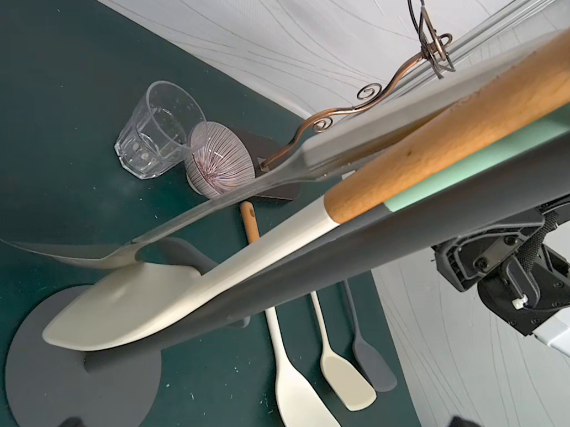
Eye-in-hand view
[INFO] real length of the cup at (151, 146): 11.2cm
